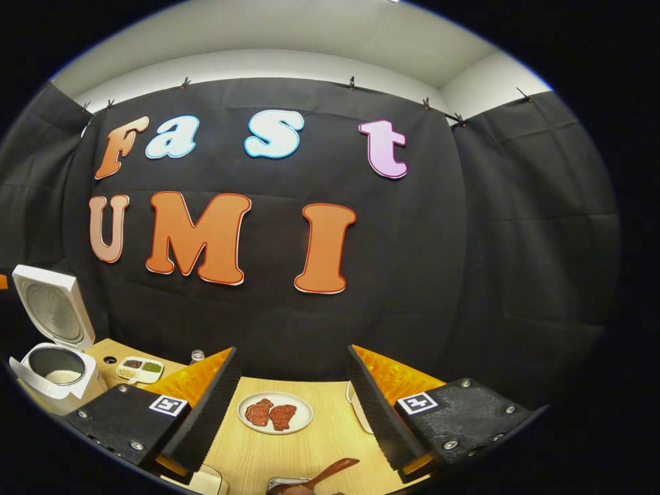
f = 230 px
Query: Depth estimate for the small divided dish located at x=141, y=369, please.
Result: around 0.381 m
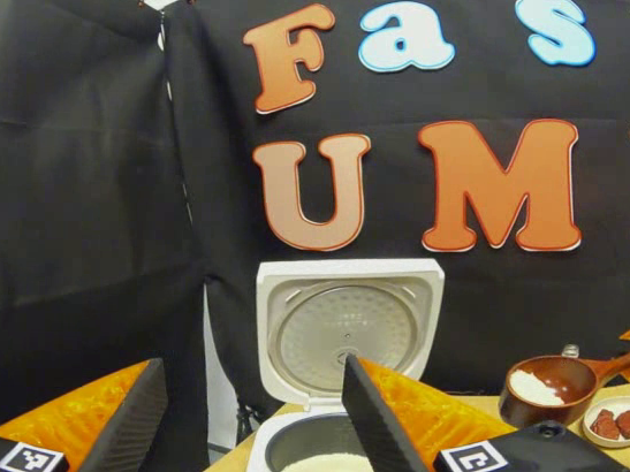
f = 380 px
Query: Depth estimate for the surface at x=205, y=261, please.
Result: around 1.095 m
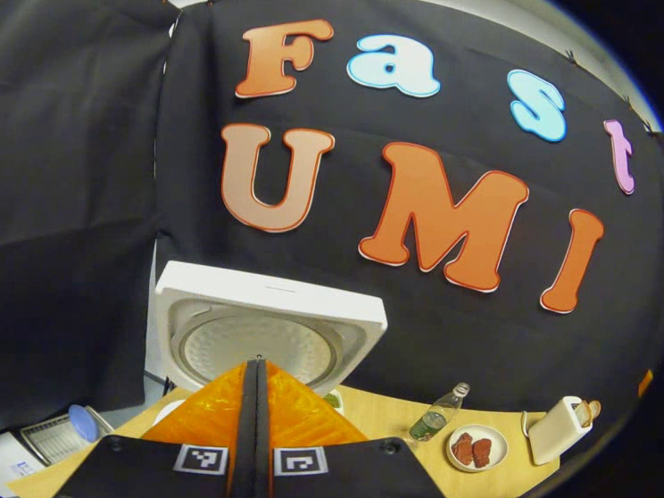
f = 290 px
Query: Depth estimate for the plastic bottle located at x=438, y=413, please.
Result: around 0.434 m
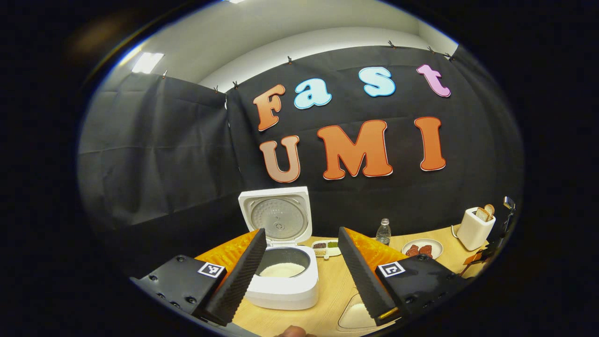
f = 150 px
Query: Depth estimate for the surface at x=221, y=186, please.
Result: around 0.905 m
